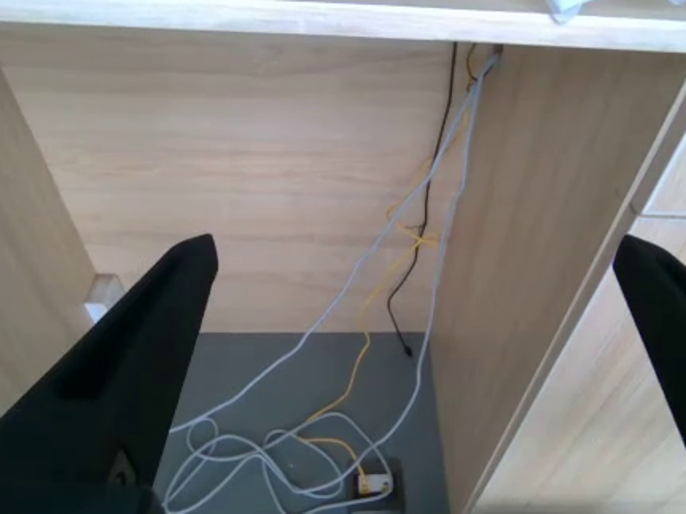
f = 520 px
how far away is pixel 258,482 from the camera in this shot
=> 97.7 cm
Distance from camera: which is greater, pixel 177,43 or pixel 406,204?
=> pixel 406,204
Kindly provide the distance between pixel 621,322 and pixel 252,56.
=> 59.0 cm
